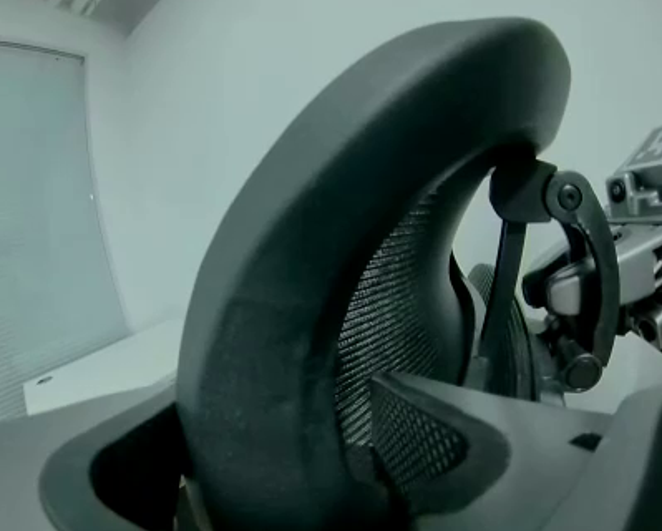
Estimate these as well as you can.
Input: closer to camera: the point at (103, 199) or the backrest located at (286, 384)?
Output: The backrest located at (286, 384) is nearer.
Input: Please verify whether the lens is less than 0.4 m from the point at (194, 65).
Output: no
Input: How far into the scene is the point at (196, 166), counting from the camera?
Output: Approximately 917 mm.
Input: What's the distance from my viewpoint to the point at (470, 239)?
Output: It's about 701 mm away.
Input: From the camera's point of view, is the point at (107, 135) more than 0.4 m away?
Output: yes
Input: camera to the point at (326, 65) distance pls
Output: Maybe 681 mm.
